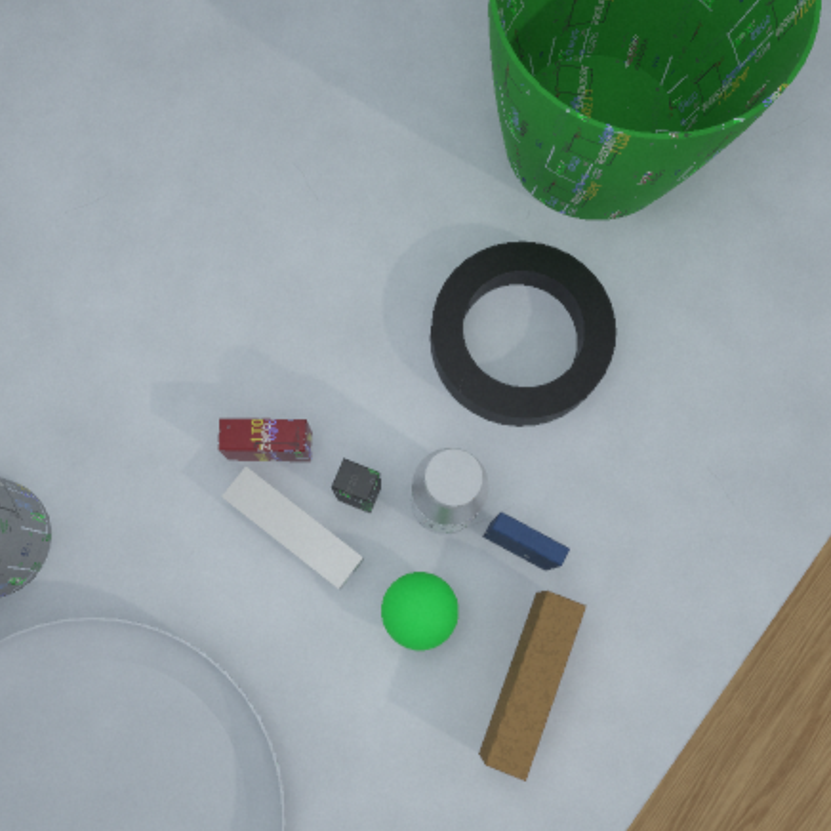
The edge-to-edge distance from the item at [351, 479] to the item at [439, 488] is 1.9 cm.
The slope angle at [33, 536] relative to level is 90 degrees.
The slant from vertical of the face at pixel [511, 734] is 90 degrees.
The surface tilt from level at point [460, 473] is 0 degrees.
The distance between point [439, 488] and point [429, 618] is 8.3 cm.
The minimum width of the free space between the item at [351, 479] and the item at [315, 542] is 1.9 cm.
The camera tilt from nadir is 13 degrees.
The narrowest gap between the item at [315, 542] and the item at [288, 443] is 0.7 cm.
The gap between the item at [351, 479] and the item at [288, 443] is 2.5 cm.
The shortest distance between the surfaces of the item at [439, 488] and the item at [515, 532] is 1.0 cm.
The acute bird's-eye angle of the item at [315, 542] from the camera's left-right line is 37 degrees.
